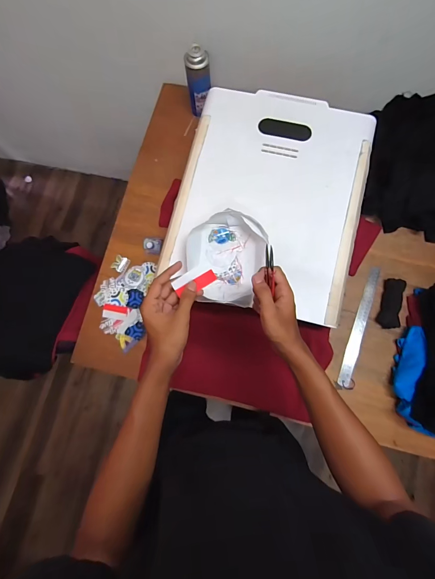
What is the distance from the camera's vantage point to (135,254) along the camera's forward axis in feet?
2.627

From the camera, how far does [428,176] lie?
25.86 inches

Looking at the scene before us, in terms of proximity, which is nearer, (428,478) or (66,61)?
(428,478)

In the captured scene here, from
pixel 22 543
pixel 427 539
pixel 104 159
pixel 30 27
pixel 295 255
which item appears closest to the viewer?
pixel 427 539

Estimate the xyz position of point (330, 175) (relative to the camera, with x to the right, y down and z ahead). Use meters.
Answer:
(0.250, -0.251, 0.621)

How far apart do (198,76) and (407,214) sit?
65.6 cm

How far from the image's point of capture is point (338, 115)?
0.647 metres

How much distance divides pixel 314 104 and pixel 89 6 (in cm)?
176.9

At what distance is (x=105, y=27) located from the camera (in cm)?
165.7

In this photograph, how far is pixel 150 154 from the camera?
83.6cm

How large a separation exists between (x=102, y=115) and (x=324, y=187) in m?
1.932

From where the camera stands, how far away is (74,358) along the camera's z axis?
73.3 cm

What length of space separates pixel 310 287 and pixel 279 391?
0.950 ft

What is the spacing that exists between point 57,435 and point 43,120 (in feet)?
6.271

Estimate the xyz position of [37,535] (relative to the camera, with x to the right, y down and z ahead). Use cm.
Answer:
(-85.2, 116.6, 133.6)

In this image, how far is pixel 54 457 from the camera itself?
141.2 cm

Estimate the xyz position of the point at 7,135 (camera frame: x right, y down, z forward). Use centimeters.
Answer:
(-130.7, -96.0, 175.2)

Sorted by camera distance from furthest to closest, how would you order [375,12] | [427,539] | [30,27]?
1. [30,27]
2. [375,12]
3. [427,539]

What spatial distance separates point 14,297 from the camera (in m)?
1.011

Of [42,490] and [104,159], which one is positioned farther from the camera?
[104,159]

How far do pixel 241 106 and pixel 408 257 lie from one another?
1.910ft

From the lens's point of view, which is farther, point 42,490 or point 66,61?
point 66,61

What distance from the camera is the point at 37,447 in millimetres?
1413
